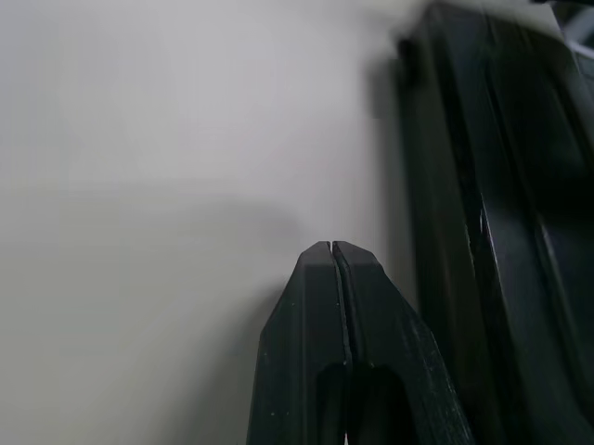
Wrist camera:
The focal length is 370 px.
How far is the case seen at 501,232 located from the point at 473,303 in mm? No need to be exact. 21
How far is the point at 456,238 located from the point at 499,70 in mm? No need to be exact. 75
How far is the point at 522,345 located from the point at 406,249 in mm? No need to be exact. 50
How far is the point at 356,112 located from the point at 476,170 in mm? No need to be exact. 63
